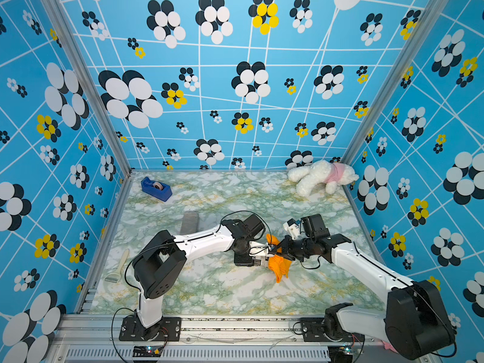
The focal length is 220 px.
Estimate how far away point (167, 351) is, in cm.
71.6
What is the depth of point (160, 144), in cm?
114.4
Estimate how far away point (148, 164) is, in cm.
124.5
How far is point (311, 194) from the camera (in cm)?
110.3
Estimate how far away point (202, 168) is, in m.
1.275
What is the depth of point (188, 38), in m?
0.793
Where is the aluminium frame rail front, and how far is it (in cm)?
(204, 339), 73.7 cm
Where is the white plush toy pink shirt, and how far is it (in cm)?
(331, 174), 108.1 cm
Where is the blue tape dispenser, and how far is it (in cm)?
(162, 192), 106.6 cm
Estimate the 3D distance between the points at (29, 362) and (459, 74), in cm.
149.2
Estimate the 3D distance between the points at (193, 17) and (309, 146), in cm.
76.7
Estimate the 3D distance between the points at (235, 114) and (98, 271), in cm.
88.6
